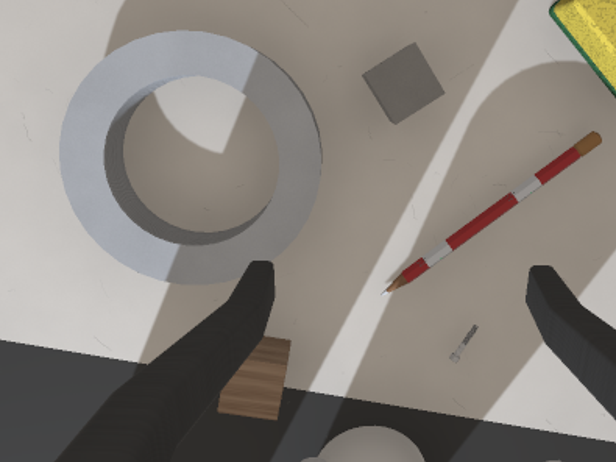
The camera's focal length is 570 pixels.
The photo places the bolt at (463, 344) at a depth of 29.8 cm.
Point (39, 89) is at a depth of 27.8 cm.
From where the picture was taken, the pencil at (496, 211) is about 27.7 cm away.
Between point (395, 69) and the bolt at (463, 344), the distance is 14.7 cm.
